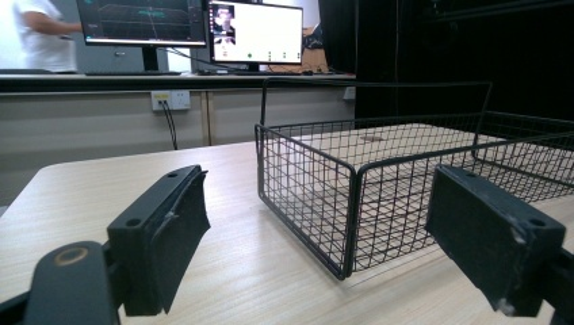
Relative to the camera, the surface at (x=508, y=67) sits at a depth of 97.4 cm.
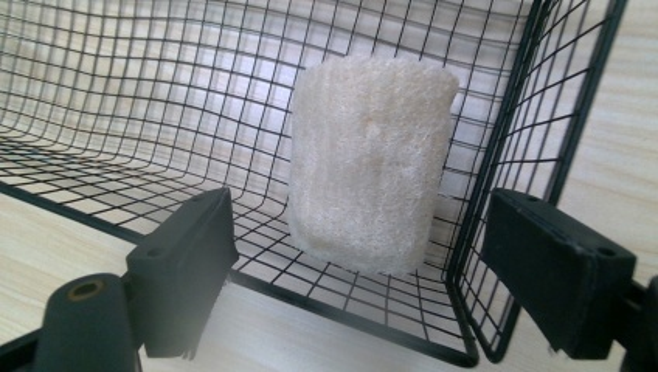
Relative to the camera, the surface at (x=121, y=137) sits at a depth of 21.5 cm.
